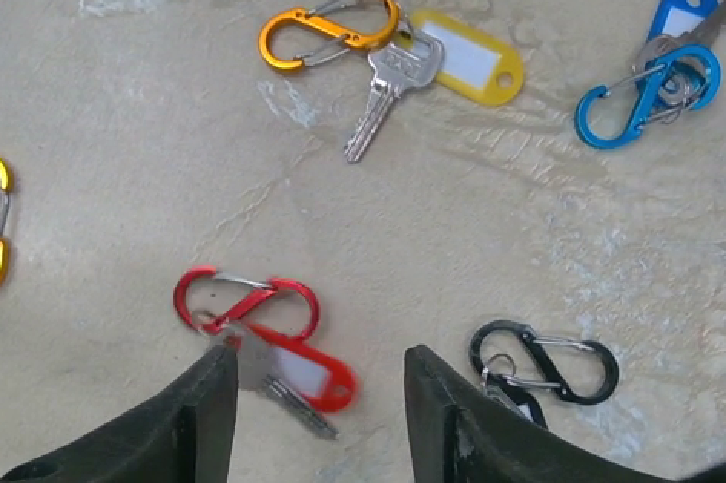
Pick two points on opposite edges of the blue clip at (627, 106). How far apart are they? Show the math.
Physical span ≈ 5.3 cm
Edges: (578, 131), (719, 63)
Apparent span = √((719 − 578)² + (131 − 63)²) = 157 px
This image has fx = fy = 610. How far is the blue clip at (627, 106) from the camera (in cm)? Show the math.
Depth = focal length × physical span / apparent span = 610 × 5.3 / 157 = 20.6 cm
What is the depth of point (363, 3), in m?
0.220
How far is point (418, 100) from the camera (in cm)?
21.7
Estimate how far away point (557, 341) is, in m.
0.208
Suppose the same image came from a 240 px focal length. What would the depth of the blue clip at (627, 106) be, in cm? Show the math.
Depth = focal length × physical span / apparent span = 240 × 5.3 / 157 = 8.1 cm
